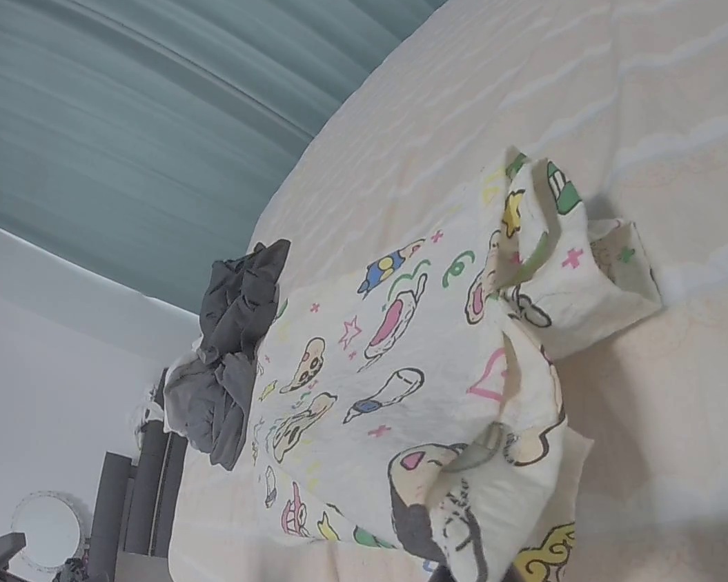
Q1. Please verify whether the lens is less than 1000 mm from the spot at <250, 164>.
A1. no

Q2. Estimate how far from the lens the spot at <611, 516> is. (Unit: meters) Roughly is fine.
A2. ~0.09 m

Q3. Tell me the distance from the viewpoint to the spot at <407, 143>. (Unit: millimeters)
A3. ~443 mm

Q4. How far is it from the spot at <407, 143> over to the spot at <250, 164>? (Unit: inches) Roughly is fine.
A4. ~62 in

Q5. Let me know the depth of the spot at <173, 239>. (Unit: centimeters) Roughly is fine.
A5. ~217 cm

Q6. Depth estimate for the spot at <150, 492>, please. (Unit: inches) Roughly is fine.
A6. ~73 in

